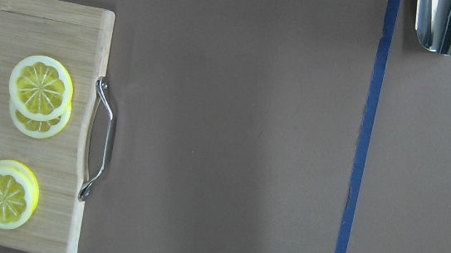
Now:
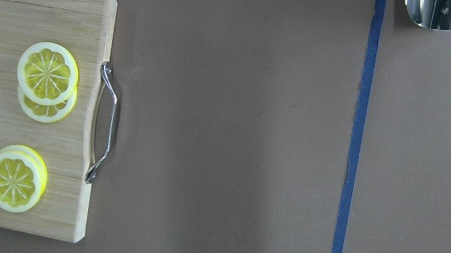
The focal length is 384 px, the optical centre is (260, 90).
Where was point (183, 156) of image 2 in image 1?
[180, 176]
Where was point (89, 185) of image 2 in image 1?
[82, 203]
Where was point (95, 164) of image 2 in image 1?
[88, 182]
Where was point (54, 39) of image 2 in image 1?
[48, 52]
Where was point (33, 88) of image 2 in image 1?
[25, 102]
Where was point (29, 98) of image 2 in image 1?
[21, 113]
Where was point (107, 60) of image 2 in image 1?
[103, 75]
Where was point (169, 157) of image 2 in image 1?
[166, 176]
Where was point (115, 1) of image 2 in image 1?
[112, 13]
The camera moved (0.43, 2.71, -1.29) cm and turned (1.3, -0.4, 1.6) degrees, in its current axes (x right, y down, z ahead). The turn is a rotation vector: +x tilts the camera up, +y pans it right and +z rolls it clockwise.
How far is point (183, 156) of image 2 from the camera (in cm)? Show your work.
In image 1: (180, 176)
Lens distortion: small
Corrected for the turn = (180, 176) rotated by (-1.3, 0.4, -1.6) degrees = (185, 187)
Parallax in y = 187 - 156 = 31 px
Pixels from centre = 187 - 90 = 97 px
Depth = (focal length * move down - pixels from centre * move ahead) / parallax = (384 * 2.71 - 97 * (-1.29)) / 31 = (1040.64 - (-125.13)) / 31 = 1165.77 / 31 = 37.6 cm
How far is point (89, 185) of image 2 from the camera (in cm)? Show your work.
In image 1: (82, 203)
Lens distortion: small
Corrected for the turn = (82, 203) rotated by (-1.3, 0.4, -1.6) degrees = (87, 217)
Parallax in y = 217 - 185 = 32 px
Pixels from centre = 217 - 90 = 127 px
Depth = (focal length * move down - pixels from centre * move ahead) / parallax = (384 * 2.71 - 127 * (-1.29)) / 32 = (1040.64 - (-163.83)) / 32 = 1204.47 / 32 = 37.6 cm
